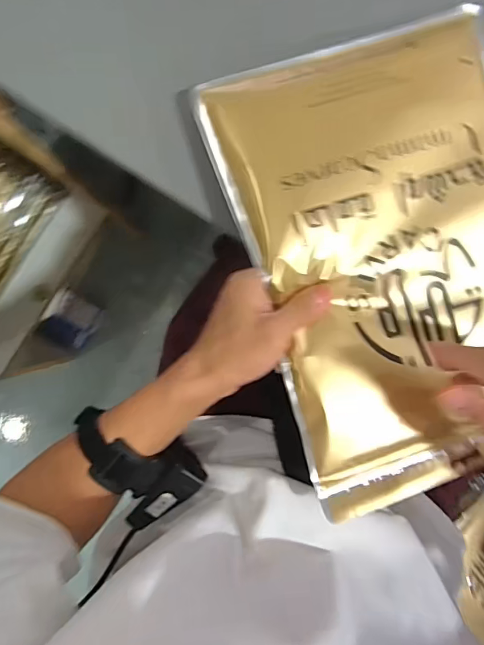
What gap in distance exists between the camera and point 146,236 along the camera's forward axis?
3.210 feet

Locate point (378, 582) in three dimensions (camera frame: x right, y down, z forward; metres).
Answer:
(0.108, 0.204, 0.349)

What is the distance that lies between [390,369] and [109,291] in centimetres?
80.5

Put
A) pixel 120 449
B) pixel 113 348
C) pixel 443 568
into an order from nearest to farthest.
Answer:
1. pixel 120 449
2. pixel 443 568
3. pixel 113 348

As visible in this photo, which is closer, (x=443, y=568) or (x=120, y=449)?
(x=120, y=449)

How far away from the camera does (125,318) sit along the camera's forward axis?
1059 mm

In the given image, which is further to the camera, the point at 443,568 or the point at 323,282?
the point at 443,568

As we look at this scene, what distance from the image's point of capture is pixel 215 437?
462mm

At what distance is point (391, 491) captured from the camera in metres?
0.359

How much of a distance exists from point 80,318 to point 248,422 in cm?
69.8

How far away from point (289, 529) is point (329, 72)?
1.198 ft

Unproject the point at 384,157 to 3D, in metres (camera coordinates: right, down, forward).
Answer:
(0.111, -0.128, 0.341)

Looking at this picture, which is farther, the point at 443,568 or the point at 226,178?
the point at 443,568

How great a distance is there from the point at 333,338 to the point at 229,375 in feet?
0.291

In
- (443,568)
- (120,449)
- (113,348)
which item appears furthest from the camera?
(113,348)

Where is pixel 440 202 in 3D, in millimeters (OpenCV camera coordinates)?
(158, -96, 351)

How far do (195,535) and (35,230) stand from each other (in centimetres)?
58.6

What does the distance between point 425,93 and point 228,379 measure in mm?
276

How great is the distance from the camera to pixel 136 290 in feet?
3.403

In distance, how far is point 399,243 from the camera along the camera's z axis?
0.349 m

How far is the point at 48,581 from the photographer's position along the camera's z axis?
0.247 metres

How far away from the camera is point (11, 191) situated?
60.0 cm

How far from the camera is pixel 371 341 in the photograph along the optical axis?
35.6 cm
